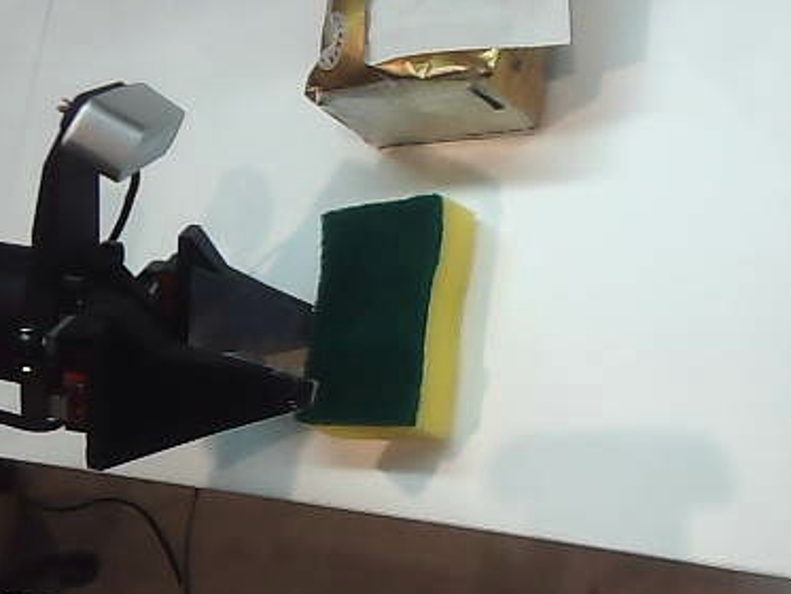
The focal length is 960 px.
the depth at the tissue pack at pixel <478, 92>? 399 mm.
